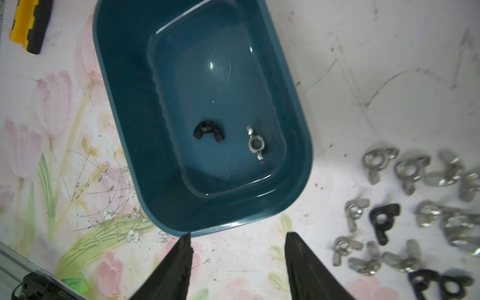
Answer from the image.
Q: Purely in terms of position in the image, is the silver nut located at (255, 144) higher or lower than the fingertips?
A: In the image, the silver nut located at (255, 144) appears higher than the fingertips.
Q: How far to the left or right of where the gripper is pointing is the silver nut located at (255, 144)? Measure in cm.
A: It's 2.0 centimeters to the right.
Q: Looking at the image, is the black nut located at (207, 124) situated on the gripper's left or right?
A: Left, judging by the image.
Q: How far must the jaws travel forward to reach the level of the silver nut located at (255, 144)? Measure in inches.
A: 4.6 inches.
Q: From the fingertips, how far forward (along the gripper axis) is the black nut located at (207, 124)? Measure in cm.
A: Roughly 13.4 centimeters ahead of the tips.
